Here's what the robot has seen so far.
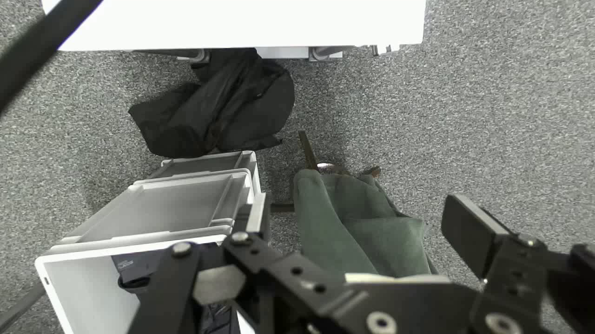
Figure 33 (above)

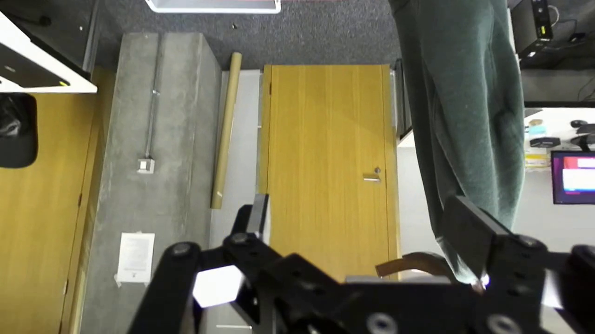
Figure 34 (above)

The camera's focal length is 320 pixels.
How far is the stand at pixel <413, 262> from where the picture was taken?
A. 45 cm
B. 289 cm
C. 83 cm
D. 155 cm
A. 45 cm
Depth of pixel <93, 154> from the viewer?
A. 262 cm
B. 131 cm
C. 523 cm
A. 262 cm
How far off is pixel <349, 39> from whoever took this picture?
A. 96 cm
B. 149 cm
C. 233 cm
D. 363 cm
C. 233 cm
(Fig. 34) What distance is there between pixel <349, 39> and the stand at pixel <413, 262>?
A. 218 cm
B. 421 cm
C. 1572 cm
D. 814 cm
A. 218 cm
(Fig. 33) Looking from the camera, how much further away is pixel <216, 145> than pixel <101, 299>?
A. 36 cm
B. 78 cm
A. 36 cm
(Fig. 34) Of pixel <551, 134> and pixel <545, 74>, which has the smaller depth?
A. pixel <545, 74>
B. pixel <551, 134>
B. pixel <551, 134>
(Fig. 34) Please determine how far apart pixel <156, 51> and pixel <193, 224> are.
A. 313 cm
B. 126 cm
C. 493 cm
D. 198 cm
B. 126 cm
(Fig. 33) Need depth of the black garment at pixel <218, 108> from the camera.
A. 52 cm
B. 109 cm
B. 109 cm
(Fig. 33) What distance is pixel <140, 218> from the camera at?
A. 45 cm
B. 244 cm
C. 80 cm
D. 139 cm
C. 80 cm
